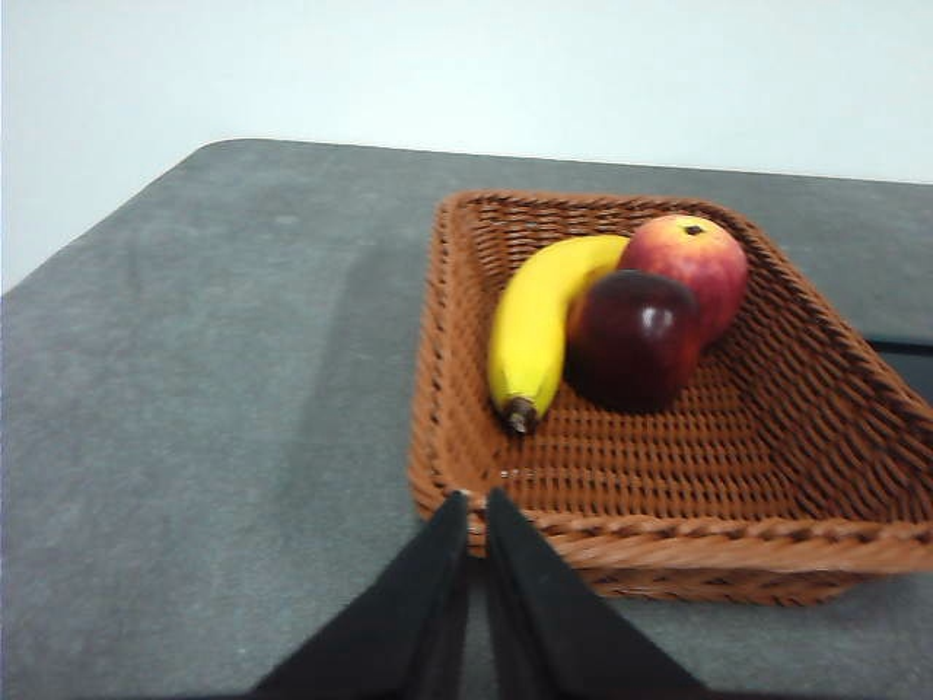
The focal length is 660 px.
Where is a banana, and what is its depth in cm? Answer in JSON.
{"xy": [532, 328], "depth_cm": 31.9}
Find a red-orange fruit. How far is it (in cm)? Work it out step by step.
Pixel: (685, 255)
Endpoints: (645, 223), (737, 311)
Size in the image = √((737 − 645)² + (311 − 223)²) = 127 px
Actual size ≈ 6.8 cm
Depth = focal length × actual size / size in the image = 660 × 6.8 / 127 = 35.3 cm
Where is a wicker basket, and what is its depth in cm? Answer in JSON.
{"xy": [817, 454], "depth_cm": 28.8}
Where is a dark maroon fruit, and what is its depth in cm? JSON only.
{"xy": [634, 340], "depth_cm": 30.7}
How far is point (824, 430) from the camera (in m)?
0.287
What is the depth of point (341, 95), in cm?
69.4
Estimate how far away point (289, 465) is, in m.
0.303
